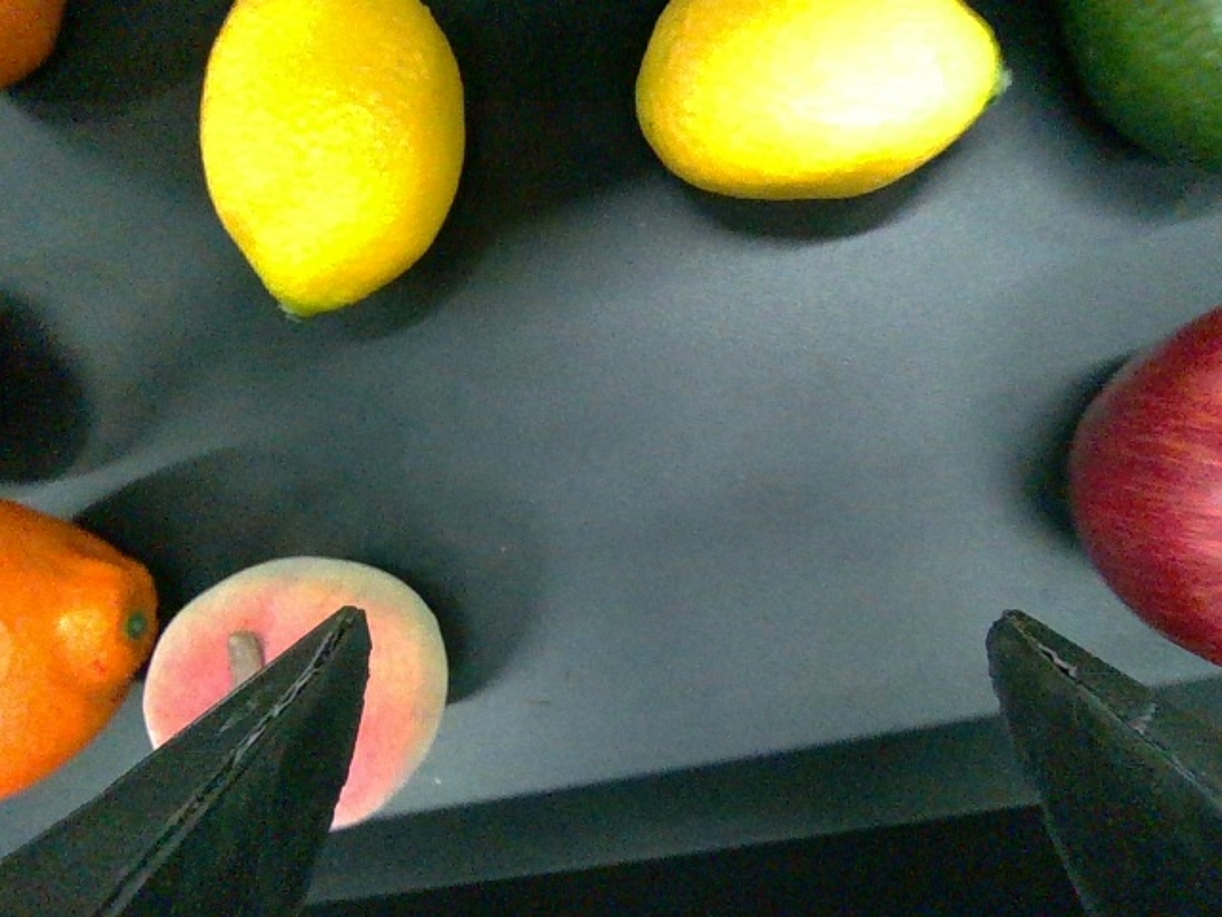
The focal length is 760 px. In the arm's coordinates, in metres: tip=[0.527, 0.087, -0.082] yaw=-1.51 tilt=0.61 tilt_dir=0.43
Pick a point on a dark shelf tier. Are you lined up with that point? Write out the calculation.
Dark shelf tier: at (726, 480)
Spot straight below the gripper: (739, 561)
Gap right in the picture ≈ -0.005 m
Gap up in the picture ≈ 0.023 m
Picture right, in the arm's axes = (cos(yaw), sin(yaw)) = (cos(-1.51), sin(-1.51)) = (0.061, -0.998)
Picture up, in the arm's axes = (-sin(yaw), cos(yaw)) = (0.998, 0.061)
Move = gap right × picture right + gap up × picture up = -0.005 × (0.061, -0.998) + 0.023 × (0.998, 0.061) = (0.023, 0.006) m
Goal = tip + move = (0.527, 0.087) + (0.023, 0.006) = (0.550, 0.093) m
Distance to move = √(0.023² + 0.006²) = 0.024 m
Lined up (within 0.02 m)? 0.024 ≥ 0.02, so no
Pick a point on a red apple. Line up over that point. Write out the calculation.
Red apple: at (1156, 488)
Spot straight below the gripper: (739, 561)
Gap right in the picture ≈ 0.085 m
Gap up in the picture ≈ 0.023 m
Picture right, in the arm's axes = (cos(yaw), sin(yaw)) = (cos(-1.51), sin(-1.51)) = (0.061, -0.998)
Picture up, in the arm's axes = (-sin(yaw), cos(yaw)) = (0.998, 0.061)
Move = gap right × picture right + gap up × picture up = 0.085 × (0.061, -0.998) + 0.023 × (0.998, 0.061) = (0.028, -0.083) m
Goal = tip + move = (0.527, 0.087) + (0.028, -0.083) = (0.555, 0.004) m
Distance to move = √(0.028² + (-0.083)²) = 0.088 m
Lined up already (within 0.02 m)? 0.088 ≥ 0.02, so no
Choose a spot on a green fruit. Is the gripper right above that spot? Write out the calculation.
Green fruit: at (1146, 65)
Spot straight below the gripper: (739, 561)
Gap right in the picture ≈ 0.086 m
Gap up in the picture ≈ 0.111 m
Picture right, in the arm's axes = (cos(yaw), sin(yaw)) = (cos(-1.51), sin(-1.51)) = (0.061, -0.998)
Picture up, in the arm's axes = (-sin(yaw), cos(yaw)) = (0.998, 0.061)
Move = gap right × picture right + gap up × picture up = 0.086 × (0.061, -0.998) + 0.111 × (0.998, 0.061) = (0.116, -0.079) m
Goal = tip + move = (0.527, 0.087) + (0.116, -0.079) = (0.643, 0.008) m
Distance to move = √(0.116² + (-0.079)²) = 0.140 m
Lined up (within 0.02 m)? 0.140 ≥ 0.02, so no
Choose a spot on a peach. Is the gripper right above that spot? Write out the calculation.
Peach: at (390, 684)
Spot straight below the gripper: (739, 561)
Gap right in the picture ≈ -0.092 m
Gap up in the picture ≈ -0.034 m
Picture right, in the arm's axes = (cos(yaw), sin(yaw)) = (cos(-1.51), sin(-1.51)) = (0.061, -0.998)
Picture up, in the arm's axes = (-sin(yaw), cos(yaw)) = (0.998, 0.061)
Move = gap right × picture right + gap up × picture up = -0.092 × (0.061, -0.998) + (-0.034) × (0.998, 0.061) = (-0.040, 0.090) m
Goal = tip + move = (0.527, 0.087) + (-0.040, 0.090) = (0.487, 0.177) m
Distance to move = √((-0.040)² + 0.090²) = 0.098 m
Lined up (within 0.02 m)? 0.098 ≥ 0.02, so no
